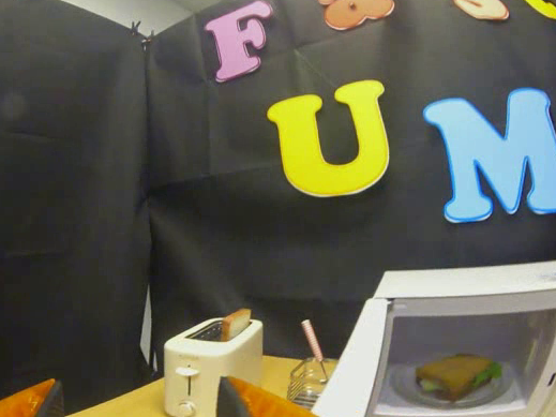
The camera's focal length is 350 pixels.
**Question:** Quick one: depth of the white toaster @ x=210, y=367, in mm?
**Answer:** 464 mm.

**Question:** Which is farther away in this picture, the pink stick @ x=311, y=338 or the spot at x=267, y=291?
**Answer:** The spot at x=267, y=291.

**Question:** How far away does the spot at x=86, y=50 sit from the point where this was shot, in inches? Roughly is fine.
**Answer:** 37 in.

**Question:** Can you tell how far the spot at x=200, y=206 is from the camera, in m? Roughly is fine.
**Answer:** 0.98 m.

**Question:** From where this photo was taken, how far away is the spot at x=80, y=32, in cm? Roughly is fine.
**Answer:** 93 cm.

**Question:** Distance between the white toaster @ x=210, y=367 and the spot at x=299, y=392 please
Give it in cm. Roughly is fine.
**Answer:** 17 cm.

